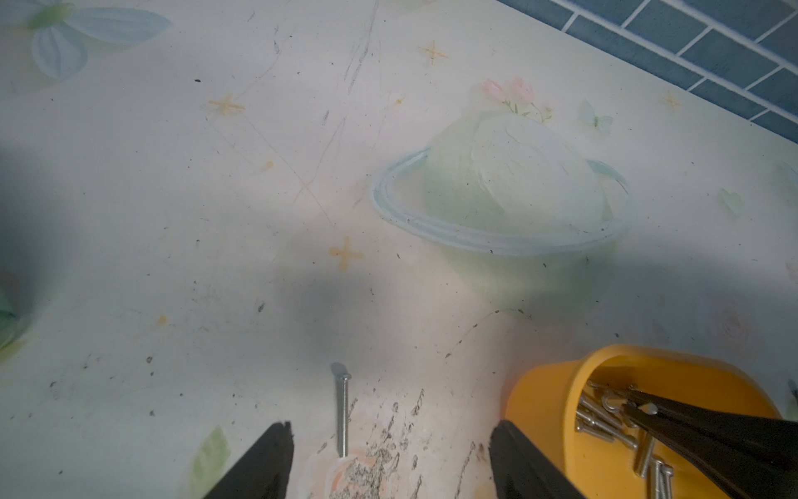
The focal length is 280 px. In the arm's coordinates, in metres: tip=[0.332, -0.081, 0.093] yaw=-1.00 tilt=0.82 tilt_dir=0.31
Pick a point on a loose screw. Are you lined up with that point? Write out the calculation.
Loose screw: pixel (345, 416)
Where the gripper would land if it went straight down: (353, 398)
Offset right in the image ~ -0.005 m
Offset up in the image ~ -0.009 m
Image right, in the arm's axes = (cos(yaw), sin(yaw)) = (cos(-1.00), sin(-1.00)) = (0.540, -0.841)
Image up, in the arm's axes = (-sin(yaw), cos(yaw)) = (0.841, 0.540)
Move = offset right * image right + offset up * image up = -0.005 * (0.540, -0.841) + (-0.009) * (0.841, 0.540) = (-0.010, -0.001) m
Goal = tip + move = (0.332, -0.081) + (-0.010, -0.001) = (0.322, -0.082) m
Distance to move = sqrt((-0.010)**2 + (-0.001)**2) = 0.010 m
Lined up (within 0.02 m)? 0.010 < 0.02, so yes
